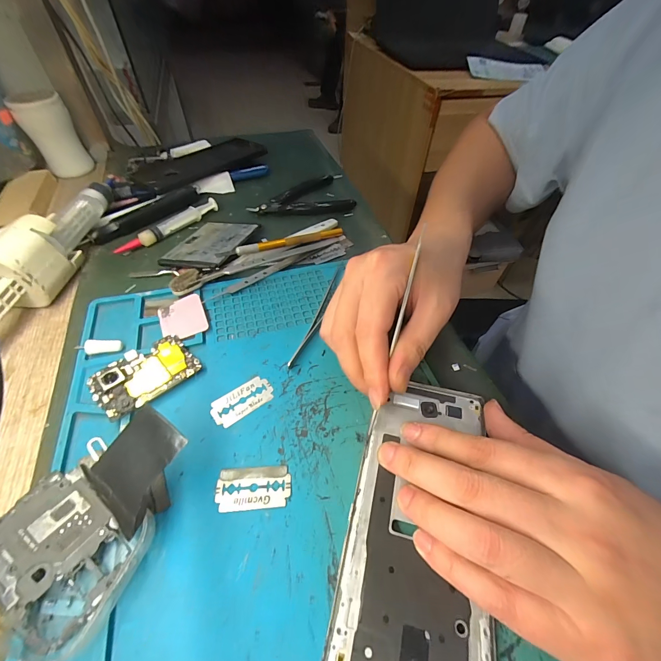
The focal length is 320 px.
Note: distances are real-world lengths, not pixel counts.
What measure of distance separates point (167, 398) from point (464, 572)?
0.647ft

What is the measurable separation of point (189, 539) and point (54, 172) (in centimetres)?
48.2

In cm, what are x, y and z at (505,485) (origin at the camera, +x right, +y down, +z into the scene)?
(8.0, 7.1, 14.7)

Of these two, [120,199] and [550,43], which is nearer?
[120,199]

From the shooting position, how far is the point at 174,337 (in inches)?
9.66

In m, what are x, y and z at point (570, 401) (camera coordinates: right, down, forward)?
(0.181, 0.054, 0.241)

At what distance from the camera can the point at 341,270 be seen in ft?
1.02

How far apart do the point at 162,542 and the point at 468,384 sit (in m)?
0.21

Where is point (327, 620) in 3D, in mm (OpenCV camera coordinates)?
(-2, 137, 151)

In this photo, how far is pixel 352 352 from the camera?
201mm

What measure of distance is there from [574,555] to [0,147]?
1.955ft

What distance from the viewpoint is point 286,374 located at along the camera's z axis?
23.6 centimetres

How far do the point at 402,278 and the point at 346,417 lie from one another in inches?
3.86

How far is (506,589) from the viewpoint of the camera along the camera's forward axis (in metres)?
0.13

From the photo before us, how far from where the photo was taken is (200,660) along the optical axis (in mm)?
141

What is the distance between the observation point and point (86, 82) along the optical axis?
1.245 ft

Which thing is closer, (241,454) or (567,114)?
(241,454)

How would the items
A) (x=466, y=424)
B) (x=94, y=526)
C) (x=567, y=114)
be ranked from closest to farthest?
(x=94, y=526), (x=466, y=424), (x=567, y=114)

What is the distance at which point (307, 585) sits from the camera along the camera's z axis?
159mm

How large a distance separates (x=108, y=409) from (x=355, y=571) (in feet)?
0.58

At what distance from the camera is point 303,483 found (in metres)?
0.19

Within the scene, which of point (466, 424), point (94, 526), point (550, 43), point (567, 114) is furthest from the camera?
point (550, 43)

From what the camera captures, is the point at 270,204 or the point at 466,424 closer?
the point at 466,424
